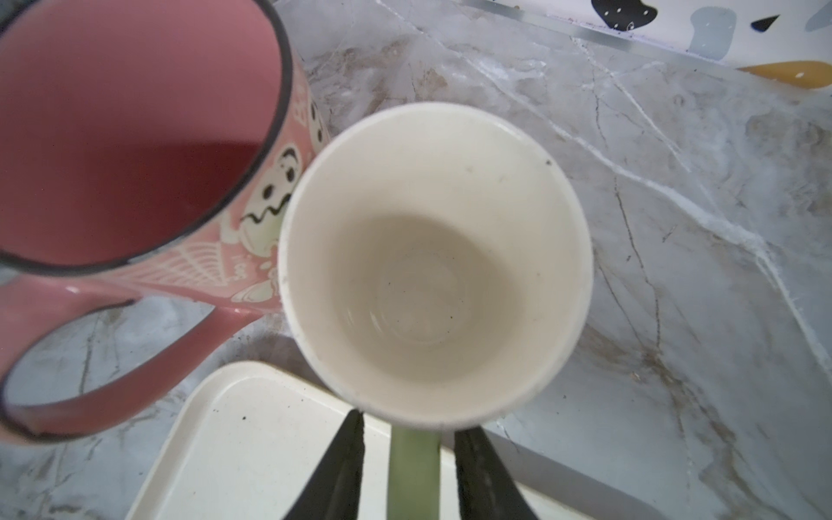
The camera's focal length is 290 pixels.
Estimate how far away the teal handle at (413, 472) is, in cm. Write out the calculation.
True size ≈ 1.3 cm
Opposite edges: (388, 472), (439, 474)
Apparent size = √((439 - 388)² + (474 - 472)²) = 51 px
Depth = focal length · true size / apparent size = 290 · 1.3 / 51 = 7.4 cm
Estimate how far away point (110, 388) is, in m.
0.10
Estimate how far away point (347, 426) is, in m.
0.08
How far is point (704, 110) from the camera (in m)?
0.20
